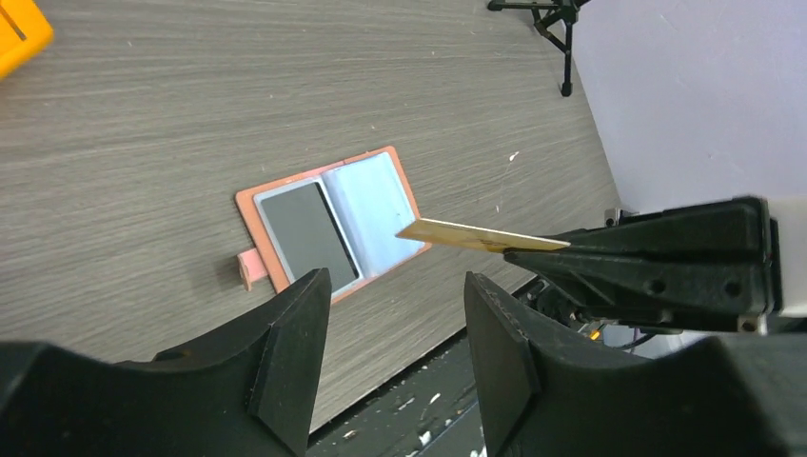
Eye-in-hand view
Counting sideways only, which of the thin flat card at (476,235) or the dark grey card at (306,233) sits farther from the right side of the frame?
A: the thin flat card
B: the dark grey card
B
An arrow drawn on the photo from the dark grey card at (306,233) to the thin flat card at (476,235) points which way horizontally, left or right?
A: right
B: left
A
